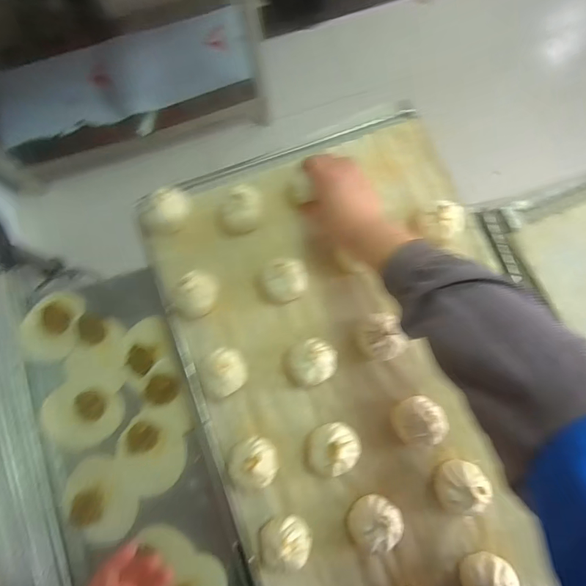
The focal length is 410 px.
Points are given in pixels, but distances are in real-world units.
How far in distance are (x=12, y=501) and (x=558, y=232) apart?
28.04 inches

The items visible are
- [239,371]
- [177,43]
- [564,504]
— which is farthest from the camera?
[177,43]

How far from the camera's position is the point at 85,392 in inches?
21.73

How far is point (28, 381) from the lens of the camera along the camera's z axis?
558 millimetres

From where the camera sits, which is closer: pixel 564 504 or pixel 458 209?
pixel 564 504

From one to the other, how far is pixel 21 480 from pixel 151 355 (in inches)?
7.91

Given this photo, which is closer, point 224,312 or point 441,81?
point 224,312

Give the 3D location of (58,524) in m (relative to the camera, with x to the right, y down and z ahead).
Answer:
(-0.288, 0.285, 0.518)

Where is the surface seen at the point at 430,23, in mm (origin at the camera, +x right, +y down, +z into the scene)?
(611, -1194, 1789)

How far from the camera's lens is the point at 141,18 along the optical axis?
5.184ft

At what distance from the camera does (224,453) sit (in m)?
0.468

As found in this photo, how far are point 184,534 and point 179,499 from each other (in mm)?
45

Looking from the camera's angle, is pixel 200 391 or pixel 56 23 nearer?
pixel 200 391

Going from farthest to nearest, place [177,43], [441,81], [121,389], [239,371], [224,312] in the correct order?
[441,81] → [177,43] → [121,389] → [224,312] → [239,371]

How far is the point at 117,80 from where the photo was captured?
1.369 meters

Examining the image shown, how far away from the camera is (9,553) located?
45.3 centimetres

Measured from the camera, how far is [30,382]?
55.9cm

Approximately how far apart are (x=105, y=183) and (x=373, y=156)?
1.189 metres

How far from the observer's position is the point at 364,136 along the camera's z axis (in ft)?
1.810

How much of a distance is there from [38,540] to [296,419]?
324 millimetres

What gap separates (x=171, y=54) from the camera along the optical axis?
1.373 m

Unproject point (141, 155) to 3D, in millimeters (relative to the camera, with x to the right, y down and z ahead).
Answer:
(-531, -487, 1468)

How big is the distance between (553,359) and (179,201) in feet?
1.388
